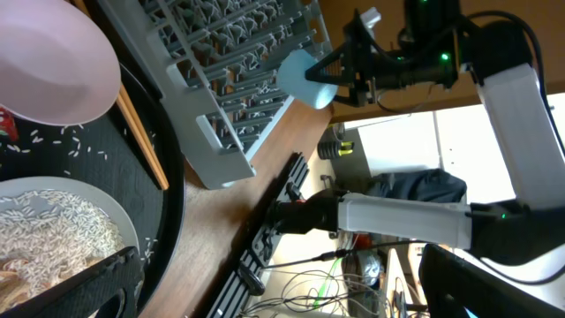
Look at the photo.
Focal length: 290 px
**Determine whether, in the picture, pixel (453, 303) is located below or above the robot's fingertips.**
Below.

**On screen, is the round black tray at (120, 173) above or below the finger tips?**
Above.

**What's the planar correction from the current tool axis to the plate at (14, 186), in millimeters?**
Left by 233mm, down by 58mm.

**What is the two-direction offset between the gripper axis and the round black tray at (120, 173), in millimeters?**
Left by 196mm, down by 95mm.

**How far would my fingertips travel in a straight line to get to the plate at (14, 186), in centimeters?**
Approx. 27.7cm.

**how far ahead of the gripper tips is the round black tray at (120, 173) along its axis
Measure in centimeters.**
Approx. 23.1cm.

